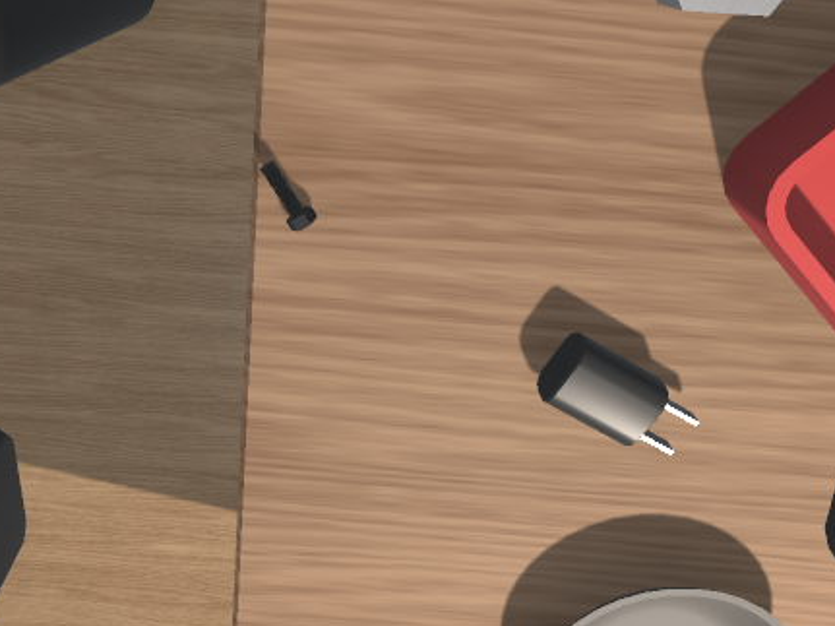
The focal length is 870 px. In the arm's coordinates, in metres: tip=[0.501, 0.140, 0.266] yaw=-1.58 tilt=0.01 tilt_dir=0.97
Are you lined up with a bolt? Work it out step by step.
Bolt: pixel (289, 198)
Going straight down, the gripper lands at: (387, 141)
Offset right in the picture ≈ -0.028 m
Offset up in the picture ≈ -0.016 m
Picture right, in the arm's axes = (cos(yaw), sin(yaw)) = (cos(-1.58), sin(-1.58)) = (-0.009, -1.000)
Picture up, in the arm's axes = (-sin(yaw), cos(yaw)) = (1.000, -0.009)
Move = offset right × picture right + offset up × picture up = -0.028 × (-0.009, -1.000) + (-0.016) × (1.000, -0.009) = (-0.016, 0.028) m
Target = tip + move = (0.501, 0.140) + (-0.016, 0.028) = (0.485, 0.168) m
Distance to move = √((-0.016)² + 0.028²) = 0.032 m
Lined up (within 0.02 m)? 0.032 ≥ 0.02, so no
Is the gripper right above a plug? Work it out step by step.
Plug: pixel (607, 392)
Going straight down, the gripper lands at: (387, 141)
Offset right in the picture ≈ 0.069 m
Offset up in the picture ≈ -0.072 m
Picture right, in the arm's axes = (cos(yaw), sin(yaw)) = (cos(-1.58), sin(-1.58)) = (-0.009, -1.000)
Picture up, in the arm's axes = (-sin(yaw), cos(yaw)) = (1.000, -0.009)
Move = offset right × picture right + offset up × picture up = 0.069 × (-0.009, -1.000) + (-0.072) × (1.000, -0.009) = (-0.073, -0.068) m
Target = tip + move = (0.501, 0.140) + (-0.073, -0.068) = (0.428, 0.072) m
Distance to move = √((-0.073)² + (-0.068)²) = 0.100 m
Lined up (within 0.02 m)? 0.100 ≥ 0.02, so no
